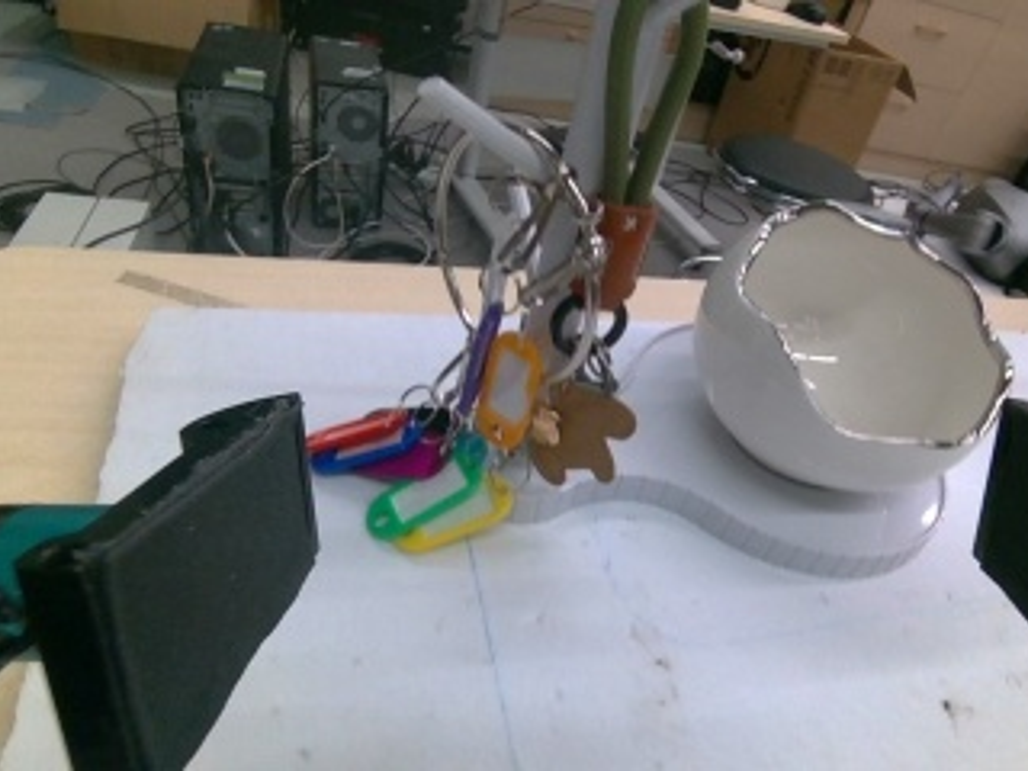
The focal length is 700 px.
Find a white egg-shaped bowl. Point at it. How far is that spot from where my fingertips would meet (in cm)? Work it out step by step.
Where the fingertips would meet: pixel (634, 431), depth ≈ 11.4 cm
White egg-shaped bowl: pixel (856, 345), depth ≈ 36.5 cm
Ahead = object depth - fingertip depth = 36.5 - 11.4 = 25.1 cm
Right of the fingertips ≈ 13.8 cm
Down from the fingertips ≈ -2.9 cm
Distance = √(ahead² + right² + down²) = √(25.1² + 13.8² + (-2.9)²) = 28.8 cm
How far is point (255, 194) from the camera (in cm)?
137.7
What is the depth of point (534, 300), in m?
0.235
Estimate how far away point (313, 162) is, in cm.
142.4
